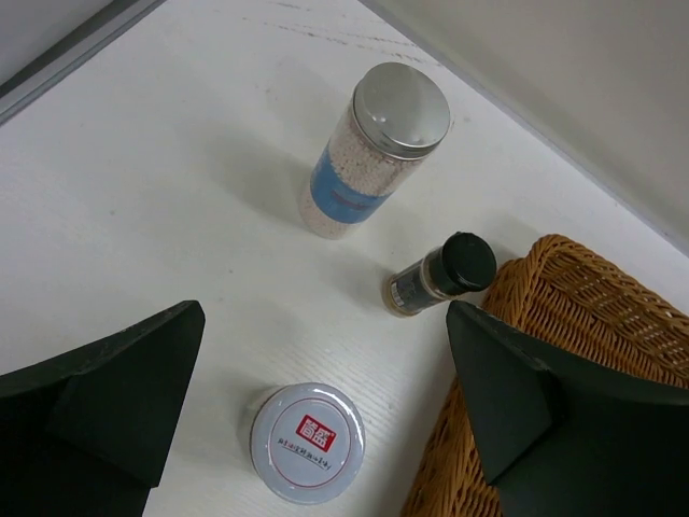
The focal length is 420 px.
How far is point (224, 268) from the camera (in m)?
0.330
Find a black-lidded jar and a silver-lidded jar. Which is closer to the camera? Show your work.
Black-lidded jar: at (458, 268), depth ≈ 27.3 cm
Silver-lidded jar: at (393, 123), depth ≈ 23.2 cm
Depths: 23.2 < 27.3
Answer: silver-lidded jar
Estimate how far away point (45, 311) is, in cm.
28.3
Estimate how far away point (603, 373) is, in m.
0.080
